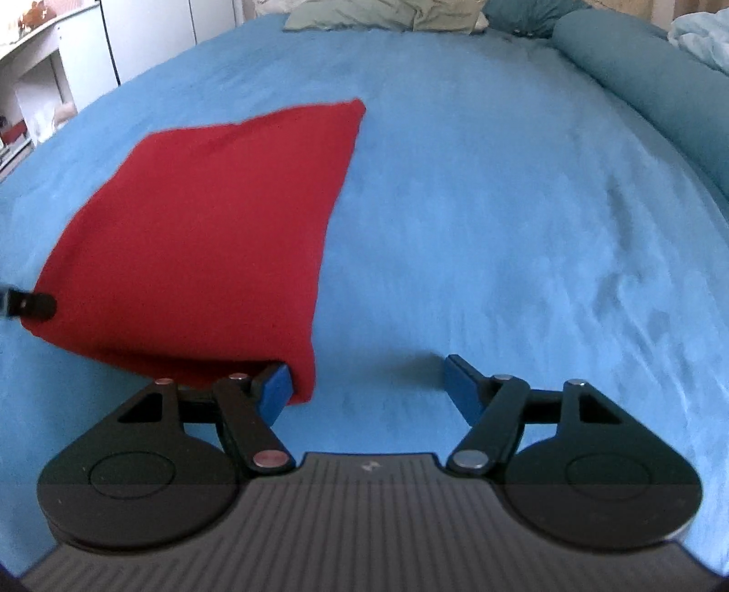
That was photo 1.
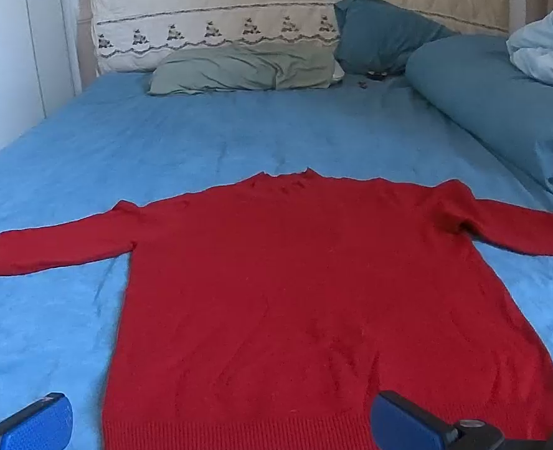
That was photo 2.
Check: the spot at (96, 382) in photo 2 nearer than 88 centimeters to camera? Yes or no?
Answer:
Yes
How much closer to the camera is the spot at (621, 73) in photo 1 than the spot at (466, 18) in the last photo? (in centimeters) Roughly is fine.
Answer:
134 centimeters
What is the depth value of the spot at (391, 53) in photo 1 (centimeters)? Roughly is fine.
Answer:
56 centimeters
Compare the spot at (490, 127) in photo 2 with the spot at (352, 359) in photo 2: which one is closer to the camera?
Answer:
The spot at (352, 359) in photo 2
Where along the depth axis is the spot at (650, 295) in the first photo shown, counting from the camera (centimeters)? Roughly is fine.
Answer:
20 centimeters
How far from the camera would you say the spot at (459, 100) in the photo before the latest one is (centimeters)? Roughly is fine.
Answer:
37 centimeters
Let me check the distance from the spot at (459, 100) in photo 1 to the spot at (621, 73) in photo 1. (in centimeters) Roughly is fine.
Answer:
45 centimeters
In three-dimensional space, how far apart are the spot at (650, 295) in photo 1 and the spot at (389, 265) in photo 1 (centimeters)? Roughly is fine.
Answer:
20 centimeters
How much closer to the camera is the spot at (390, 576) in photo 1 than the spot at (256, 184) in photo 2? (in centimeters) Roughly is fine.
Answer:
74 centimeters
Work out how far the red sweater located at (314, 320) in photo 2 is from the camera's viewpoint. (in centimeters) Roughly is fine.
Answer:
47 centimeters
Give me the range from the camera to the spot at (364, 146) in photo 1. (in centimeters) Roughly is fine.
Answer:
29 centimeters
